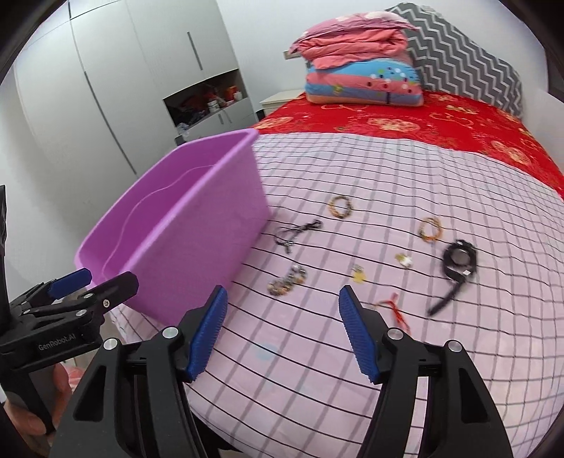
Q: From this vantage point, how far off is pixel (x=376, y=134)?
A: 65.2 centimetres
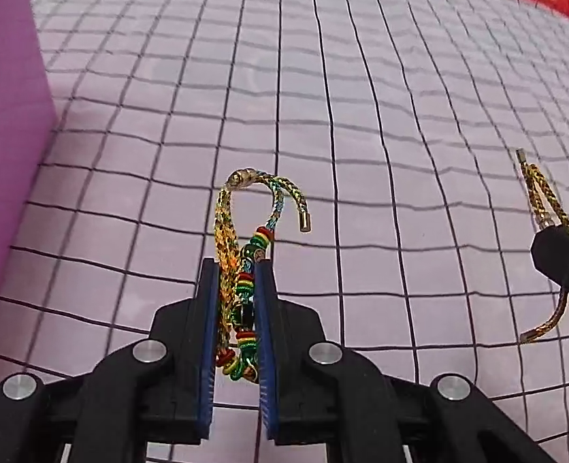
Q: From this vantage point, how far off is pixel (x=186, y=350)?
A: 7.9 centimetres
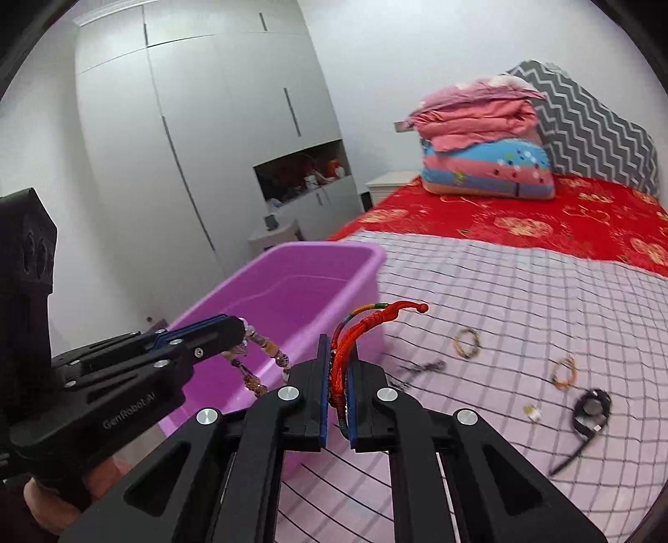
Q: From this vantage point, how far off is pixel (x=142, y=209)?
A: 114.5 centimetres
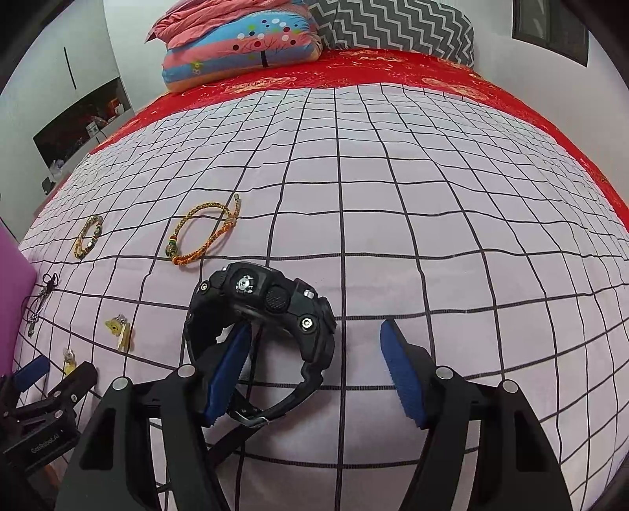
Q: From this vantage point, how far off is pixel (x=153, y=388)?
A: 6.4 centimetres
